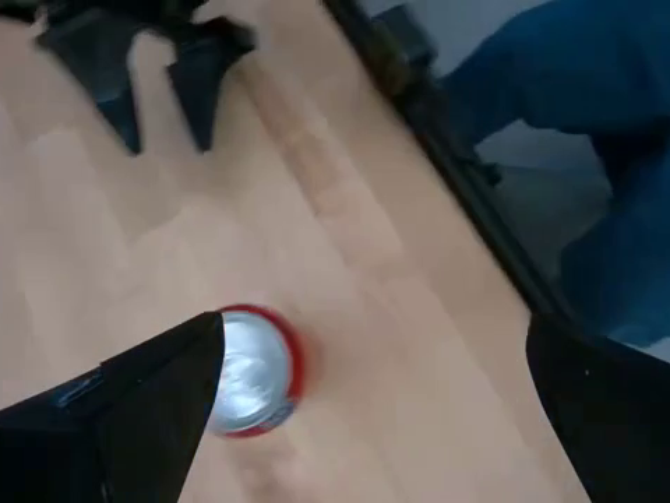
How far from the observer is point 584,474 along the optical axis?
0.086 metres

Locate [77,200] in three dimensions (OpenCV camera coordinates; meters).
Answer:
(-0.214, -0.042, 0.366)

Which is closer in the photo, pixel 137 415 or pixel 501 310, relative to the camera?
pixel 137 415

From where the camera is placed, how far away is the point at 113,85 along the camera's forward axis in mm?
264

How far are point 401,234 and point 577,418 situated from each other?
0.261 meters

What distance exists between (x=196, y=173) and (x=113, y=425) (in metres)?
0.326

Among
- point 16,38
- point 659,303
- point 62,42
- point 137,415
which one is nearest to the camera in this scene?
point 137,415

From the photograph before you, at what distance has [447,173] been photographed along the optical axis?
347mm

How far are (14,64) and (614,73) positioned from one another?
2.353ft

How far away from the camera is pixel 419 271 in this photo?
337 millimetres

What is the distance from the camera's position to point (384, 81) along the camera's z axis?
35.7 centimetres

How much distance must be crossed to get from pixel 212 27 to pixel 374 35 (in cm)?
12.2

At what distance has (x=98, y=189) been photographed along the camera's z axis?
14.46 inches

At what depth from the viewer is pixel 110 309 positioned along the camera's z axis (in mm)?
346

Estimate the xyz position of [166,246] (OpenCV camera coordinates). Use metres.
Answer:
(-0.134, -0.004, 0.354)

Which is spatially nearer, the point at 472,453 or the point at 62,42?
the point at 62,42

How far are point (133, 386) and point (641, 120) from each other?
2.496ft

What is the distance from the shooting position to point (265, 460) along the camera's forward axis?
31.9 cm

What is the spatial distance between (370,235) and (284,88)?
145 millimetres

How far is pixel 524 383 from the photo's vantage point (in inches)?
12.48

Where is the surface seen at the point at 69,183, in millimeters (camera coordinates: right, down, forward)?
(-224, -57, 370)

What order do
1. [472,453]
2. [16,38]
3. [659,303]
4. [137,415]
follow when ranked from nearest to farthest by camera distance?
[137,415] → [472,453] → [16,38] → [659,303]

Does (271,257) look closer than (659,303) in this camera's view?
Yes
